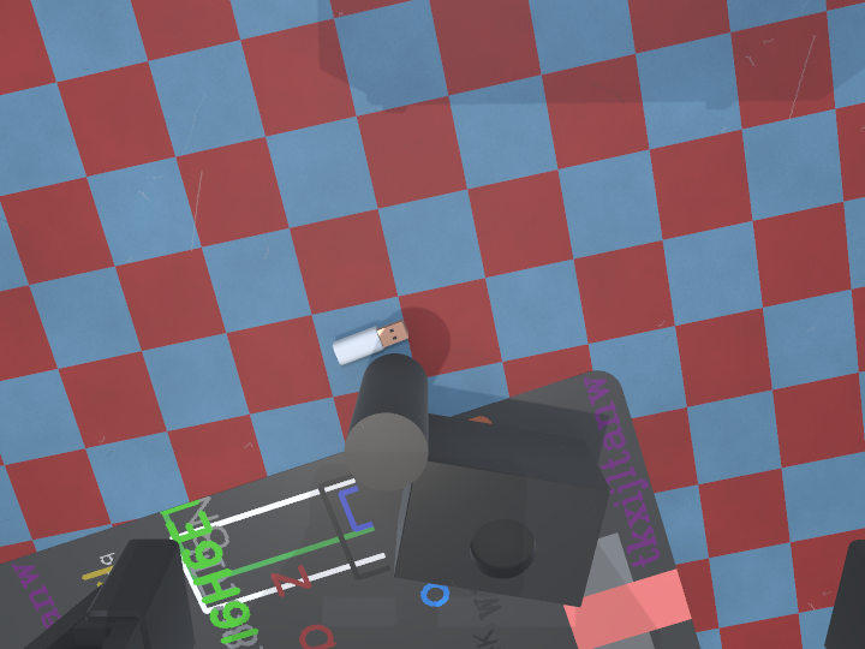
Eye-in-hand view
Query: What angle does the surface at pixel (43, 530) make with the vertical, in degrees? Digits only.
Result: 90
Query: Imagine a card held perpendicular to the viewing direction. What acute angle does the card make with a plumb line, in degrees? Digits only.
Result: 76
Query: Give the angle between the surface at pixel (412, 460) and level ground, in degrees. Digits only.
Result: 0
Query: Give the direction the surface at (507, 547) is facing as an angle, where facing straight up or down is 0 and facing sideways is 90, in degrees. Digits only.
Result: 0
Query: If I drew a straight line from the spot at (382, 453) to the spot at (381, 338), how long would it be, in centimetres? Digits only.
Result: 7.3
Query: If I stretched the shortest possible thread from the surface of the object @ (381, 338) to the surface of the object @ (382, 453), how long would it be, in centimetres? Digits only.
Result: 0.4
